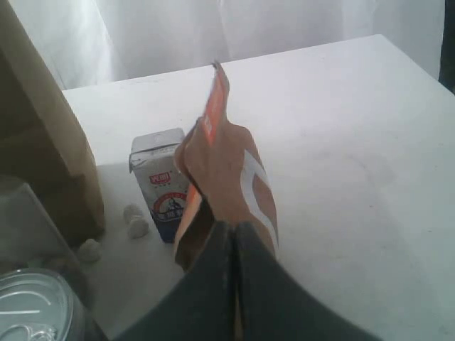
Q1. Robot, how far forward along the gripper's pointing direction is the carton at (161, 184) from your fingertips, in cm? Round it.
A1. 18 centimetres.

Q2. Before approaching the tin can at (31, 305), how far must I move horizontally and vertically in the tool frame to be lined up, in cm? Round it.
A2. Left: 10 centimetres and down: 6 centimetres.

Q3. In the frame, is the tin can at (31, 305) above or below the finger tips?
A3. Below.

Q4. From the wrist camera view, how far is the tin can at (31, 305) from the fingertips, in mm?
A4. 120 millimetres.

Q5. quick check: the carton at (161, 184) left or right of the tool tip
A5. Left.

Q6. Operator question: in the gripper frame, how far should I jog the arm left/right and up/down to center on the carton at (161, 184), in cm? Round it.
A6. Left: 6 centimetres and down: 6 centimetres.

